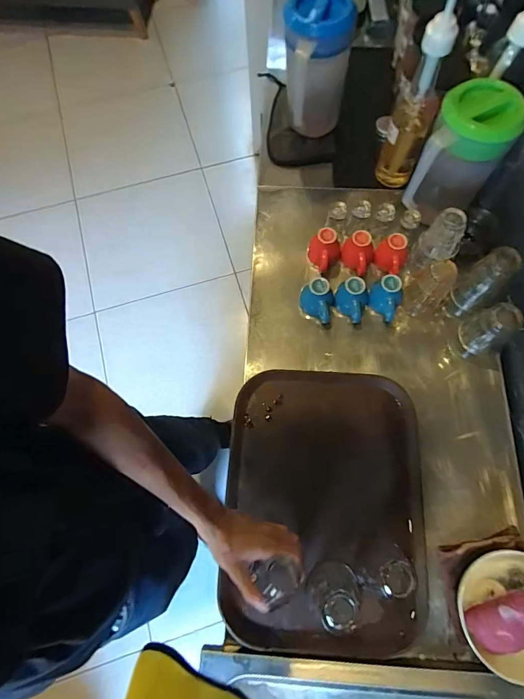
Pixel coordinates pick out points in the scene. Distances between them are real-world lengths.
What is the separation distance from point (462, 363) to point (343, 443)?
26.6 centimetres

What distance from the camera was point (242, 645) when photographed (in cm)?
53.5

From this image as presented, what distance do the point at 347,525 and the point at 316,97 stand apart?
83.0 centimetres

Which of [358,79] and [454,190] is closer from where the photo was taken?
[454,190]

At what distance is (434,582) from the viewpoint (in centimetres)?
55.2

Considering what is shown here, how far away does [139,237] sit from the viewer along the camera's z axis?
1861 millimetres

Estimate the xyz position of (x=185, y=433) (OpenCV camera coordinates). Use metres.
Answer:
(-0.159, 0.173, 0.790)

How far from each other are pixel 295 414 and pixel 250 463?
4.43 inches

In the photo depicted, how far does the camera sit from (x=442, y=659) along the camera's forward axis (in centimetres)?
52.3

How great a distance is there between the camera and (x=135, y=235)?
185.9 cm

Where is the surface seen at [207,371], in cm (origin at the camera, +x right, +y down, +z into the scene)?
(-22.3, 8.9, 155.5)

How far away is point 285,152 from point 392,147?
0.240 metres

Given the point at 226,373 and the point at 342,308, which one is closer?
the point at 342,308

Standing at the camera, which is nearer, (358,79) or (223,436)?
(358,79)

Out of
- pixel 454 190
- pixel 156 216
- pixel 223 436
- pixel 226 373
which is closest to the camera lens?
pixel 454 190

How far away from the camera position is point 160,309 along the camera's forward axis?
159.3cm

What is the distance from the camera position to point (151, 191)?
189.4 centimetres

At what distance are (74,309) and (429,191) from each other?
141.7 cm

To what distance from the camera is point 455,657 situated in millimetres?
524

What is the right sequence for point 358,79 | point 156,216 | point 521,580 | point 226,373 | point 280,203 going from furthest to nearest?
point 156,216 → point 226,373 → point 358,79 → point 280,203 → point 521,580

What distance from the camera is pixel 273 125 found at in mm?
863

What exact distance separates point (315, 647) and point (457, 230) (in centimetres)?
67.0

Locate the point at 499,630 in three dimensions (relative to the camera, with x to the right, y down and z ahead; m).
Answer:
(0.315, 0.373, 0.491)
